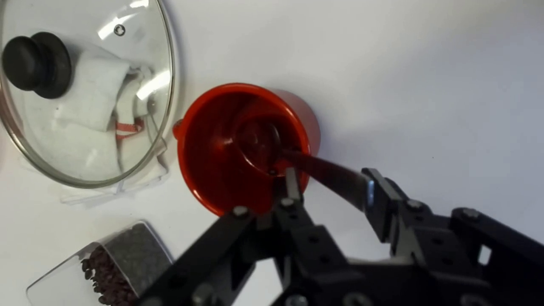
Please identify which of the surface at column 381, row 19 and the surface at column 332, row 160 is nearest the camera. the surface at column 381, row 19
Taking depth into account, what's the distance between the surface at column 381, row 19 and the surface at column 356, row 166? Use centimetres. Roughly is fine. about 11 cm
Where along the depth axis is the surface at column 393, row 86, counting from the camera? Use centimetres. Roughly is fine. about 23 cm
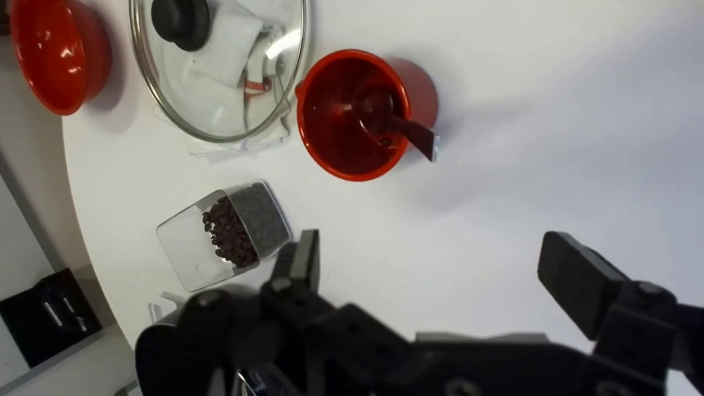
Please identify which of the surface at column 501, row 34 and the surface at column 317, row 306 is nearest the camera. the surface at column 317, row 306
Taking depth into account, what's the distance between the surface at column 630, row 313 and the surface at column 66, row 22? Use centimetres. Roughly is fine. about 67 cm
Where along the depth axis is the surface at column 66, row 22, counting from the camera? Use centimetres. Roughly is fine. about 53 cm
